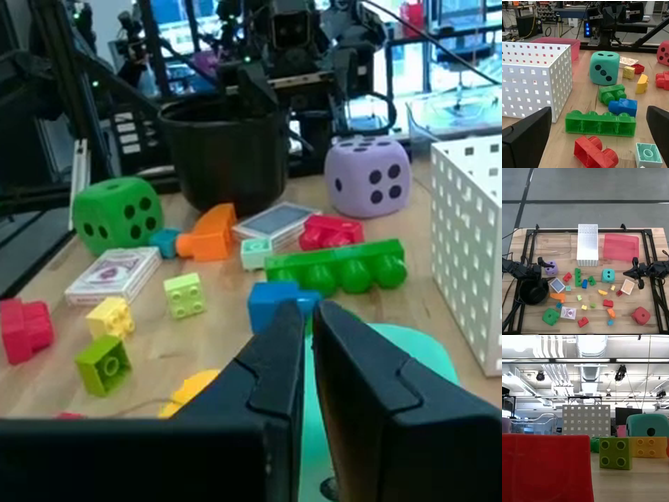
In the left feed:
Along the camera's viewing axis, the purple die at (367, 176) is 21 inches out.
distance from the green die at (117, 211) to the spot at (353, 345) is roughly 19 inches
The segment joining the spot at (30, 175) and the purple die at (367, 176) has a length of 137 inches.
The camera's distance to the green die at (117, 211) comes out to 21 inches.
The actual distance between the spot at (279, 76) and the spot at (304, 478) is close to 17 inches.
